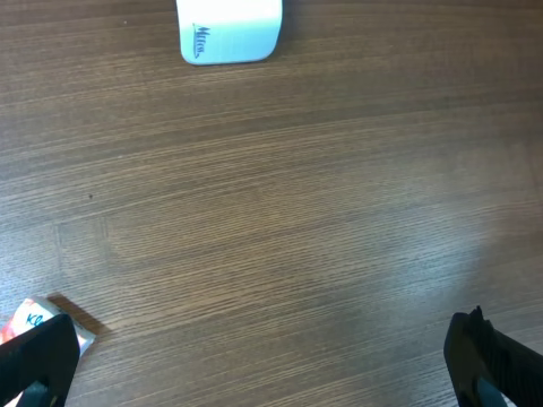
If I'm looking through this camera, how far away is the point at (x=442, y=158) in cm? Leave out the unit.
38.6
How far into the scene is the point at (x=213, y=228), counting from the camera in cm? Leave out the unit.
32.0
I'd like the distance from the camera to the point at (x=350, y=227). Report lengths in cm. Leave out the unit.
34.9
